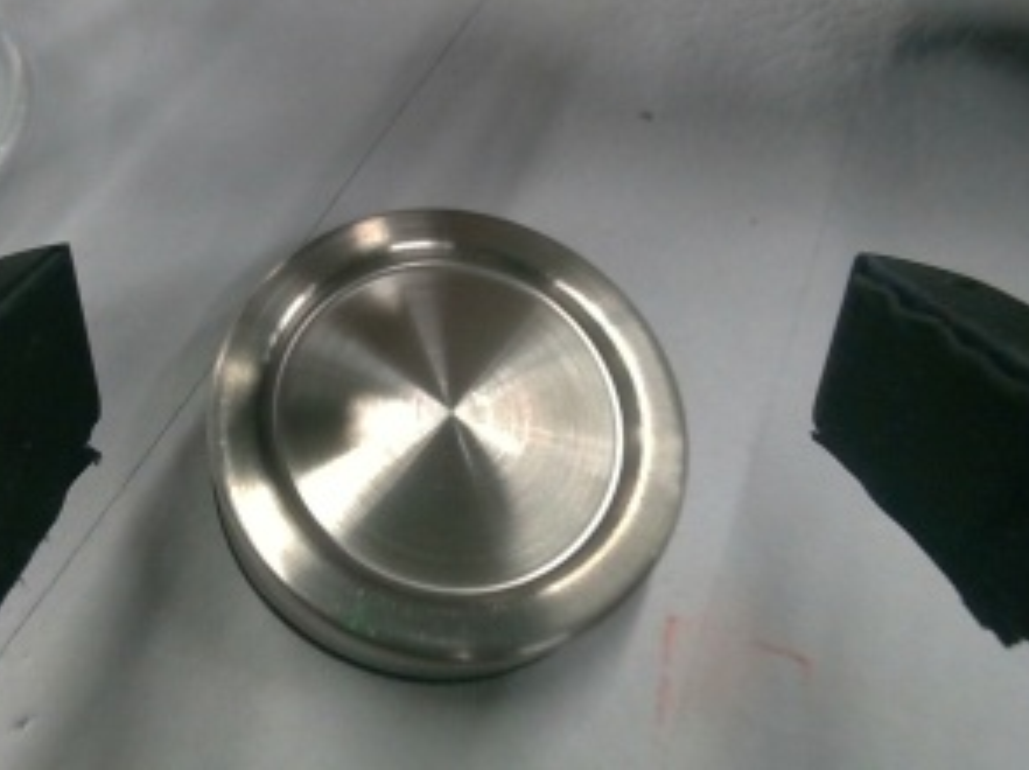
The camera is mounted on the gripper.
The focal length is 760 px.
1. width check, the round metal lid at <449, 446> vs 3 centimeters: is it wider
Yes
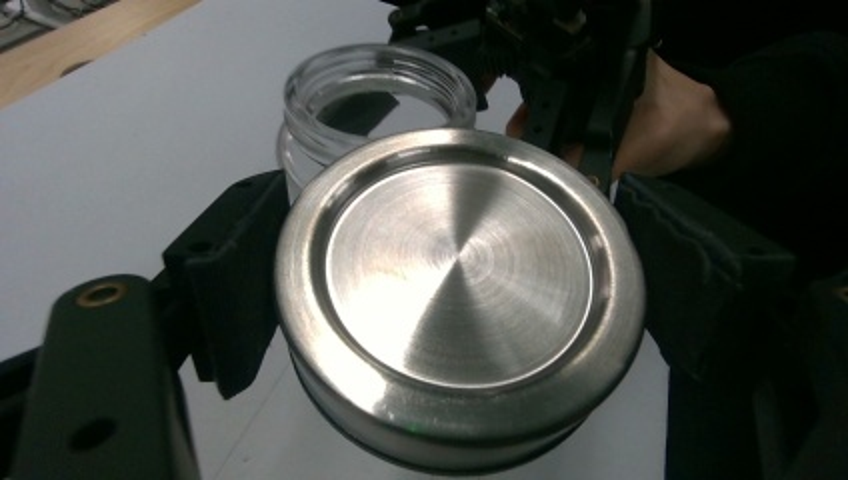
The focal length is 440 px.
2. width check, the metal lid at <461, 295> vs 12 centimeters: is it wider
No
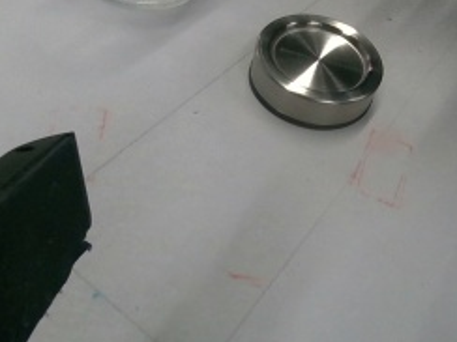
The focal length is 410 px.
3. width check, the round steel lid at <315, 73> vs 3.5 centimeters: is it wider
Yes
